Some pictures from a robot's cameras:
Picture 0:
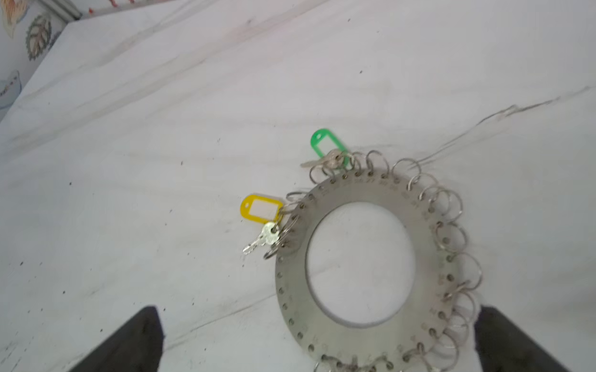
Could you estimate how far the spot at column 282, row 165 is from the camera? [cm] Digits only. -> 31.4
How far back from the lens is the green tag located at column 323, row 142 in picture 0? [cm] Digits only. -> 30.3
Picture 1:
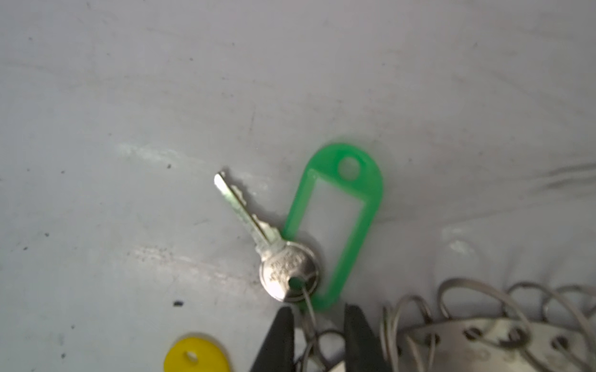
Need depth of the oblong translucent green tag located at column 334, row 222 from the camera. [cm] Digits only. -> 9.4
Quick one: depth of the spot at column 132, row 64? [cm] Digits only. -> 9.1
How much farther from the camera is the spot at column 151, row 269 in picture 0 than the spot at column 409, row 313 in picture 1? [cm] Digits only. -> 23.7
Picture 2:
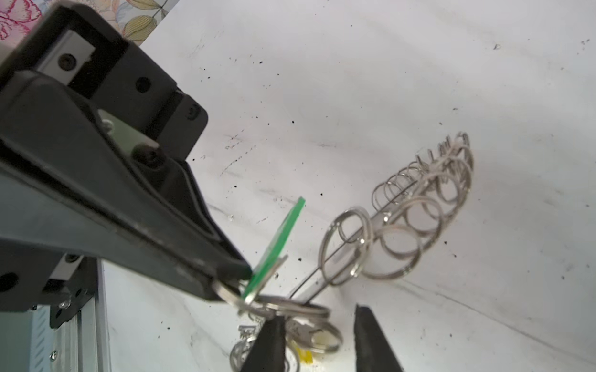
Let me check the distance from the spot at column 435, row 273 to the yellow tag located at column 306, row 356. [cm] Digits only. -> 10.1
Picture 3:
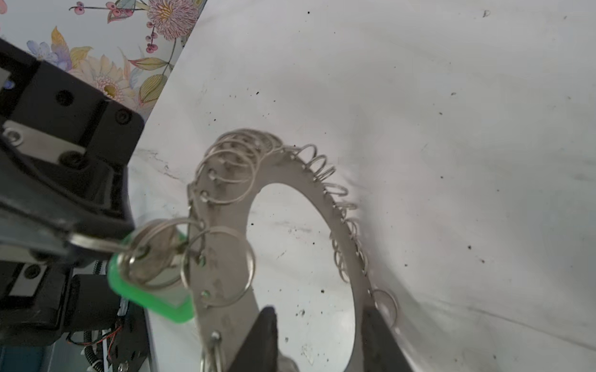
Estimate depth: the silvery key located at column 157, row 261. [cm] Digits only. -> 10.0
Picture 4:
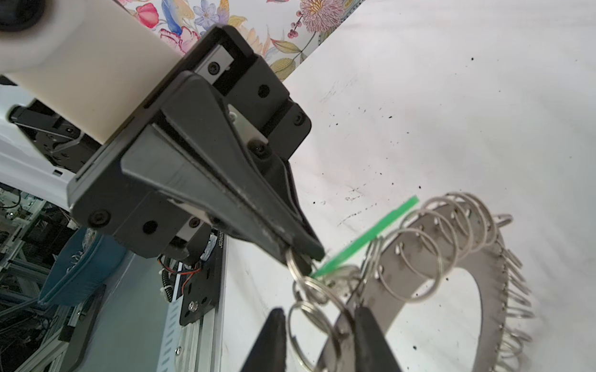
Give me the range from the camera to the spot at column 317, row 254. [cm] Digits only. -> 10.4
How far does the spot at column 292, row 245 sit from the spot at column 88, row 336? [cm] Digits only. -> 74.4
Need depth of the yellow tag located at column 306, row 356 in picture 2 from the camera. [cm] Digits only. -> 23.0
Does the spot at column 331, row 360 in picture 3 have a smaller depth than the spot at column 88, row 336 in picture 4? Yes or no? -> Yes
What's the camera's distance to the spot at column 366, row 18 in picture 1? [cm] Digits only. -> 7.7
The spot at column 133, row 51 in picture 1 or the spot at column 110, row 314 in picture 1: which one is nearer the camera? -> spot at column 133, row 51 in picture 1
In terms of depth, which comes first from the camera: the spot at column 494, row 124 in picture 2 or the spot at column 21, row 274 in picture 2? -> spot at column 21, row 274 in picture 2
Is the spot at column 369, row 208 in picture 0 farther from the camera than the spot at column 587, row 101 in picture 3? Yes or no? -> Yes
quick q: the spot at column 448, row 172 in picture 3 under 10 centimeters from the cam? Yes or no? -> No
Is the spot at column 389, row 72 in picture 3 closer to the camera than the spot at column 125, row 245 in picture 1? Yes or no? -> No
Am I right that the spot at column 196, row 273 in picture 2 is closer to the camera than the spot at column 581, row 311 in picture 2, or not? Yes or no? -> Yes
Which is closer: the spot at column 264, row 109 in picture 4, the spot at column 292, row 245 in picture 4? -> spot at column 292, row 245 in picture 4
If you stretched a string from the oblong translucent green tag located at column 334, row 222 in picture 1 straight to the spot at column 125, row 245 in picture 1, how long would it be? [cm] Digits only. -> 6.7
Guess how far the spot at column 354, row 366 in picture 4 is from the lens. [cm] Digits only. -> 8.5
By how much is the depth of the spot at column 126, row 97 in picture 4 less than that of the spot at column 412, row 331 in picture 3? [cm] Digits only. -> 5.8
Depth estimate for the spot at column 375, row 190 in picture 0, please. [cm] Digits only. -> 26.4
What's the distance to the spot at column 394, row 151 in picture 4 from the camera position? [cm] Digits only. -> 32.8
